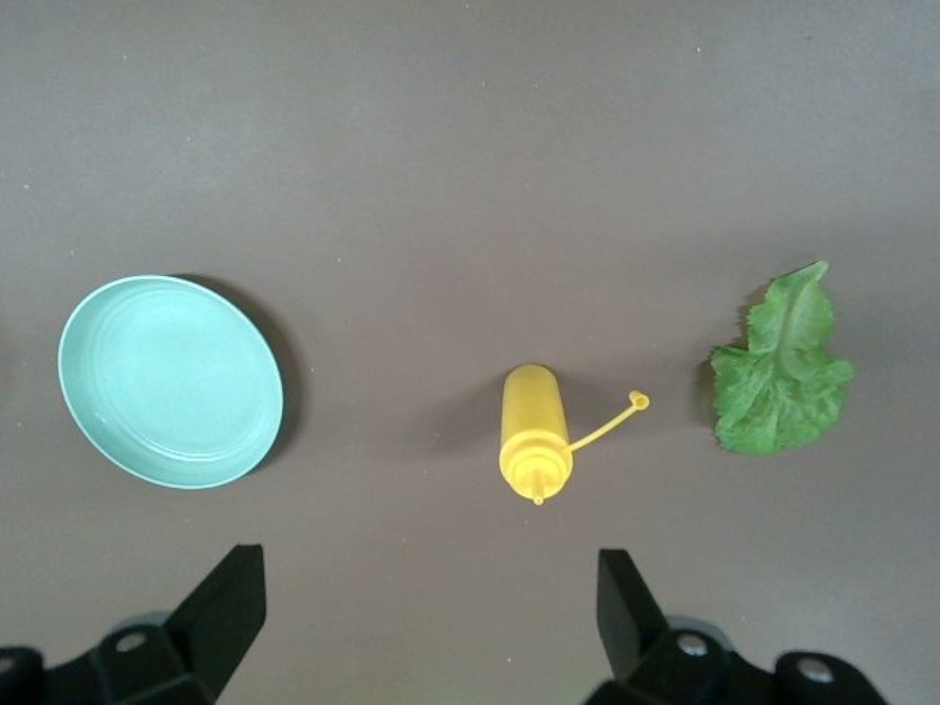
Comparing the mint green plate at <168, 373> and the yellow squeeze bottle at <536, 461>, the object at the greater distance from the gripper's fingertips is the mint green plate.
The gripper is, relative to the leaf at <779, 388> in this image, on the left.
